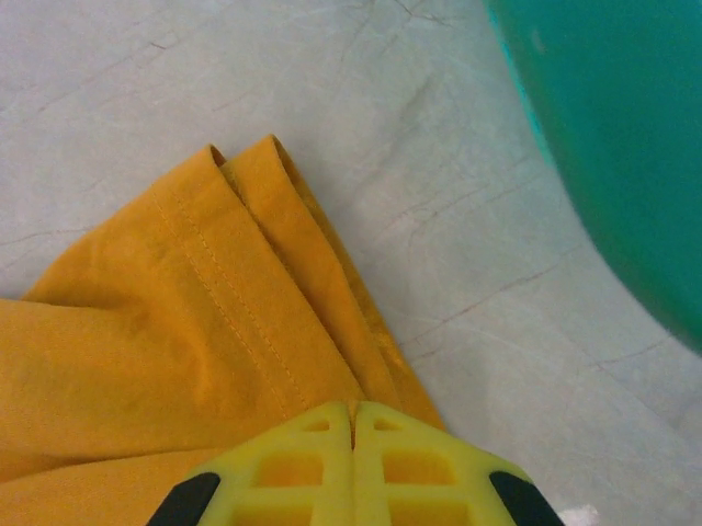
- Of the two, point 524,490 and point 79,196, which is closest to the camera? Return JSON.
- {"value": "point 524,490"}
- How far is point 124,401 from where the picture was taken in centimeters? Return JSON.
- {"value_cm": 13.5}
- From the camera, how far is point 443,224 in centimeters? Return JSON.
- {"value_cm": 13.7}
